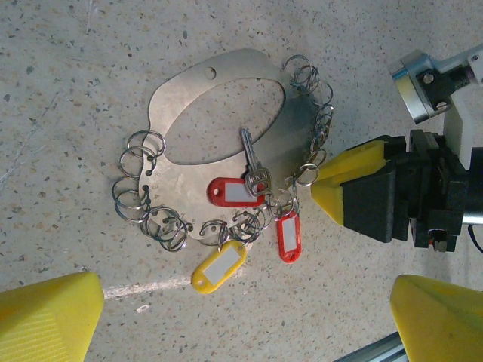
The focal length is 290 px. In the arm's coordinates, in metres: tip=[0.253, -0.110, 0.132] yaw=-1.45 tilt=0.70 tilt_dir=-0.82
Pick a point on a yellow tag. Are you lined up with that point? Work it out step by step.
Yellow tag: at (220, 266)
Spot straight below the gripper: (143, 219)
Gap right in the image ≈ 0.056 m
Gap up in the image ≈ -0.043 m
Image right, in the arm's axes = (cos(yaw), sin(yaw)) = (cos(-1.45), sin(-1.45)) = (0.121, -0.993)
Image up, in the arm's axes = (-sin(yaw), cos(yaw)) = (0.993, 0.121)
Move = gap right × image right + gap up × image up = 0.056 × (0.121, -0.993) + (-0.043) × (0.993, 0.121) = (-0.036, -0.061) m
Goal = tip + move = (0.253, -0.110) + (-0.036, -0.061) = (0.217, -0.171) m
Distance to move = √((-0.036)² + (-0.061)²) = 0.071 m
Lined up (within 0.02 m)? 0.071 ≥ 0.02, so no
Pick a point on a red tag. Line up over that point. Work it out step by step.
Red tag: at (232, 192)
Spot straight below the gripper: (143, 219)
Gap right in the image ≈ 0.064 m
Gap up in the image ≈ 0.014 m
Image right, in the arm's axes = (cos(yaw), sin(yaw)) = (cos(-1.45), sin(-1.45)) = (0.121, -0.993)
Image up, in the arm's axes = (-sin(yaw), cos(yaw)) = (0.993, 0.121)
Move = gap right × image right + gap up × image up = 0.064 × (0.121, -0.993) + 0.014 × (0.993, 0.121) = (0.022, -0.062) m
Goal = tip + move = (0.253, -0.110) + (0.022, -0.062) = (0.275, -0.172) m
Distance to move = √(0.022² + (-0.062)²) = 0.066 m
Lined up before moving (within 0.02 m)? 0.066 ≥ 0.02, so no
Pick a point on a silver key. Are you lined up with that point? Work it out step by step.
Silver key: at (257, 177)
Spot straight below the gripper: (143, 219)
Gap right in the image ≈ 0.089 m
Gap up in the image ≈ 0.025 m
Image right, in the arm's axes = (cos(yaw), sin(yaw)) = (cos(-1.45), sin(-1.45)) = (0.121, -0.993)
Image up, in the arm's axes = (-sin(yaw), cos(yaw)) = (0.993, 0.121)
Move = gap right × image right + gap up × image up = 0.089 × (0.121, -0.993) + 0.025 × (0.993, 0.121) = (0.036, -0.085) m
Goal = tip + move = (0.253, -0.110) + (0.036, -0.085) = (0.289, -0.195) m
Distance to move = √(0.036² + (-0.085)²) = 0.092 m
Lined up (within 0.02 m)? 0.092 ≥ 0.02, so no
